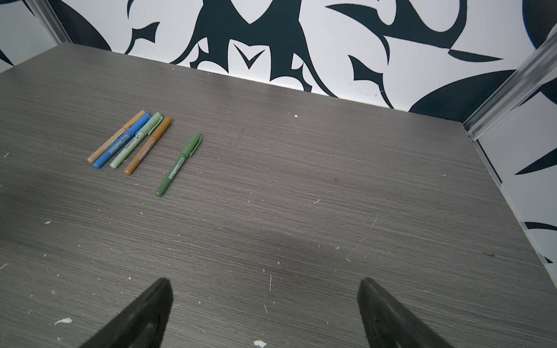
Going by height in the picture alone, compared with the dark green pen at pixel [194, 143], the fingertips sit lower.
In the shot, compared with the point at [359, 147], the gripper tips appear lower.
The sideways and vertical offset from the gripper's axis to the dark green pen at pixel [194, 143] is 0.131 meters left and 0.026 meters down.
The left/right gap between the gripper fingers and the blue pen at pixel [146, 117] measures 0.239 meters left.
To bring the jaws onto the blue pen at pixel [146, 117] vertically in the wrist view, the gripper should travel 0.008 meters up.
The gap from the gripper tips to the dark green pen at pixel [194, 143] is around 0.323 meters.
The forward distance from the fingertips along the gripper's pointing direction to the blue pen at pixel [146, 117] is 0.344 meters.
